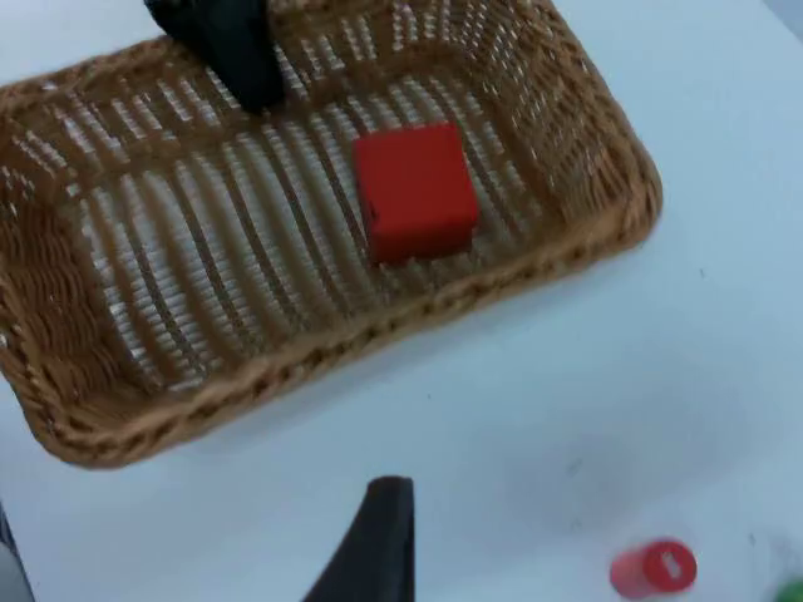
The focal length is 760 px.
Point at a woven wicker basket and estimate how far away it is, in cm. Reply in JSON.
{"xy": [188, 276], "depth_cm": 50.2}
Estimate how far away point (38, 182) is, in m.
0.493
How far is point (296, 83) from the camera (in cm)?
53.3
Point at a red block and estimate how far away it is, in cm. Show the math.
Location: (419, 197)
Edge pixels: (407, 129), (428, 257)
Apparent size = √((428 − 407)² + (257 − 129)²) = 130 px
Physical size ≈ 8.1 cm
Distance = focal length × physical size ÷ apparent size = 760 × 8.1 ÷ 130 = 47.4 cm
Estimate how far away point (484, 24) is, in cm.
51.8
